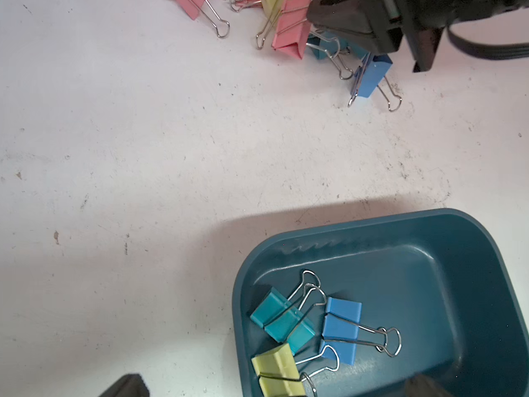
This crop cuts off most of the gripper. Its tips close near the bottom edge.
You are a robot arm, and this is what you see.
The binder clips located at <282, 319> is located 0.150m from the end effector's fingertips.
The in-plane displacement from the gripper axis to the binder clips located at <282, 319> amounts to 0.009m right and 0.085m down.
